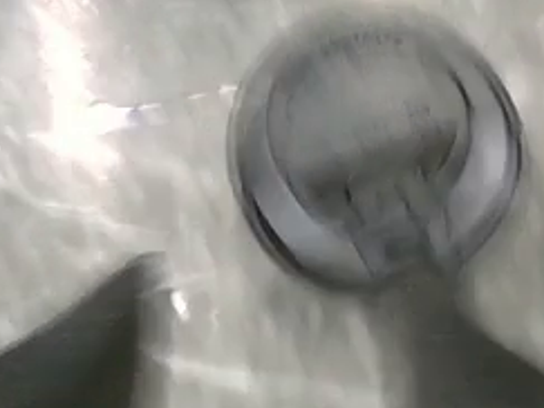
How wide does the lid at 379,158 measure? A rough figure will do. The lid at 379,158 has a width of 85 mm.
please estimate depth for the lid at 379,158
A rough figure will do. The photo places the lid at 379,158 at a depth of 259 mm.
